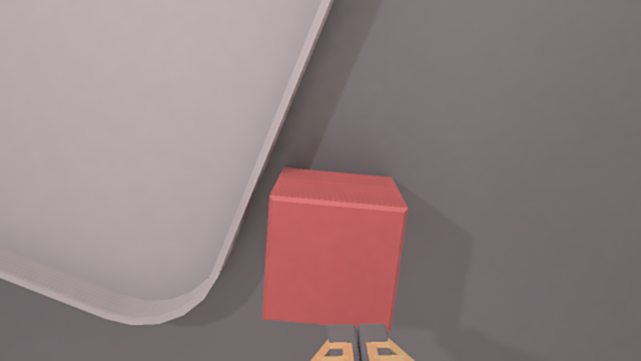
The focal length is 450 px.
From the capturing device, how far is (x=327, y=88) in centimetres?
20.7

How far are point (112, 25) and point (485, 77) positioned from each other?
0.168 metres

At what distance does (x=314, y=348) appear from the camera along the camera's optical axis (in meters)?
0.239

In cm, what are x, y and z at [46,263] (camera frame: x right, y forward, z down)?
(-13.9, 22.9, 4.2)

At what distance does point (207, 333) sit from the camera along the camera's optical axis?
0.785 feet

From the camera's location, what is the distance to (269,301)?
0.579 ft

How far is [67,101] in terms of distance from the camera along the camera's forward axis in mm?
209

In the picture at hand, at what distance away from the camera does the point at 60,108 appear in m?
0.210

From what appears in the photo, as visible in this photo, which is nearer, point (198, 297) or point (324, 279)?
point (324, 279)

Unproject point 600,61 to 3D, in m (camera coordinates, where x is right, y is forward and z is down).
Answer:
(0.125, 0.201, -0.053)

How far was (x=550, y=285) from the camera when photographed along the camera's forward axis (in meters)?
0.227

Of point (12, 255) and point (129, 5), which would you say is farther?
point (12, 255)

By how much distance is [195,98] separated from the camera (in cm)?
20.7

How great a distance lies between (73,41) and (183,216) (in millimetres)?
93

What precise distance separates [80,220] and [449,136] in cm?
18.3

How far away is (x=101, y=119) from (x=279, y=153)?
8.4cm

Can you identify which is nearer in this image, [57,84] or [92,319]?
[57,84]
